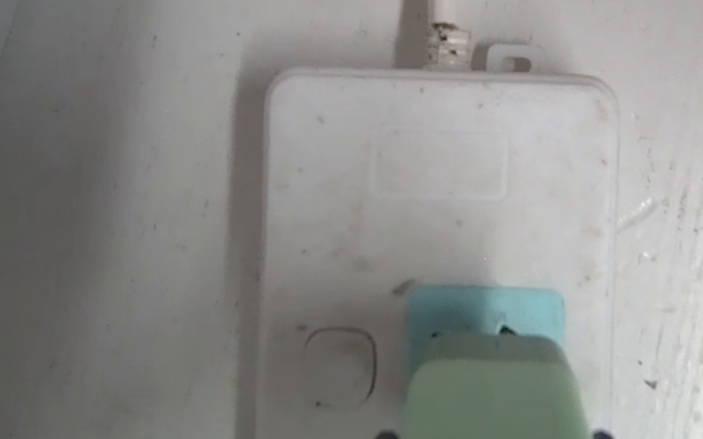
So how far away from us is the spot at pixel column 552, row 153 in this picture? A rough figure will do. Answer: 12cm
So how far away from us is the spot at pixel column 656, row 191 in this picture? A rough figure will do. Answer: 15cm
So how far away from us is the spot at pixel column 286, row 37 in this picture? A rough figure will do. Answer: 16cm
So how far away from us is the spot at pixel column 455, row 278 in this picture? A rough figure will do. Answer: 13cm
